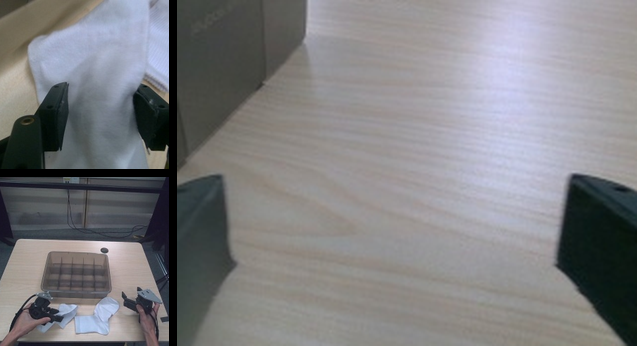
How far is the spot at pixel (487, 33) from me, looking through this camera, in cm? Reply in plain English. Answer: 32 cm or so.
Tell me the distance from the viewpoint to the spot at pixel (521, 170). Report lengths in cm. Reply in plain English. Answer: 20 cm.
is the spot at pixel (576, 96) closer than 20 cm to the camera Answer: no
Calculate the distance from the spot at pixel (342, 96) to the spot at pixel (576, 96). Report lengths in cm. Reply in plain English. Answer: About 14 cm.
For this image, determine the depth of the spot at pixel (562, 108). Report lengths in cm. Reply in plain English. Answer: 25 cm, roughly.
